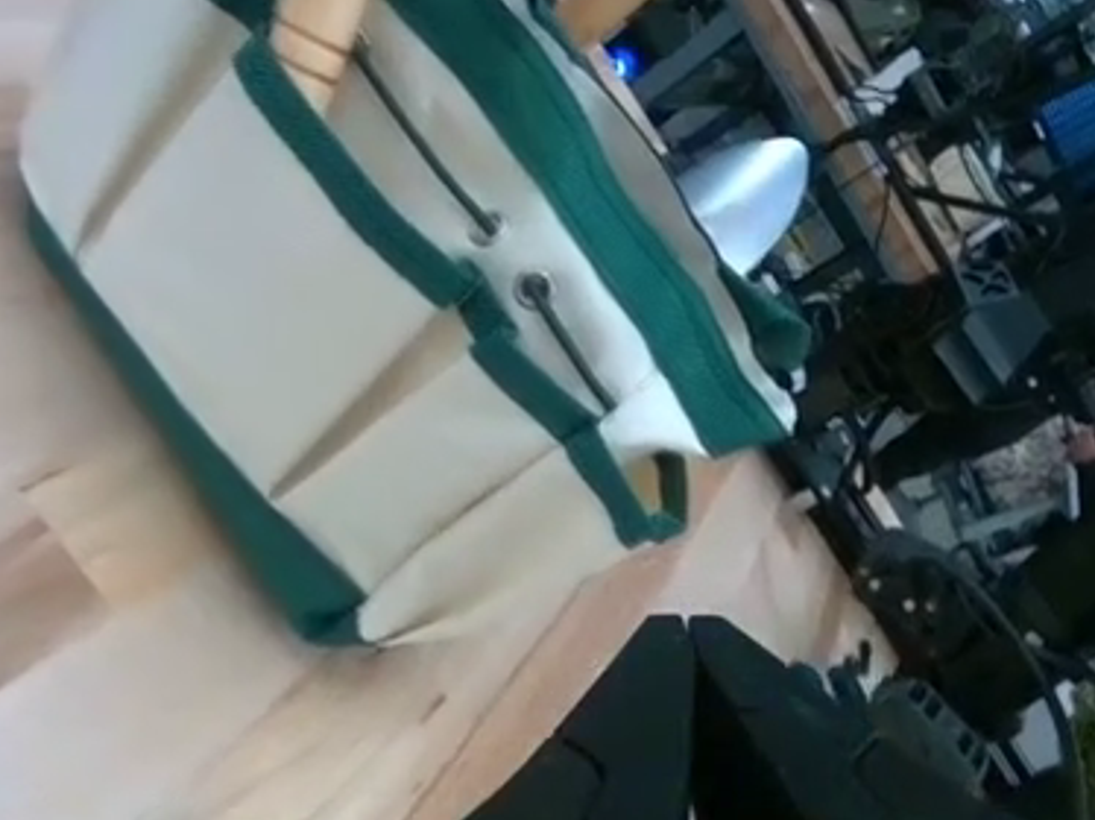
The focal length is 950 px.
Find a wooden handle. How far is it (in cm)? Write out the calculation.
Location: (300, 51)
Opposite edges: (277, 10), (357, 40)
Size in pixels = √((357 − 277)² + (40 − 10)²) = 85 px
Actual size ≈ 1.9 cm
Depth = focal length × actual size ÷ size in pixels = 950 × 1.9 ÷ 85 = 21.2 cm
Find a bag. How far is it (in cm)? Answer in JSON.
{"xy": [437, 335], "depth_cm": 23.8}
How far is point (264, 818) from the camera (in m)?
0.262
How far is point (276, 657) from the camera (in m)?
0.287
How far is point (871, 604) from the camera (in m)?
0.710
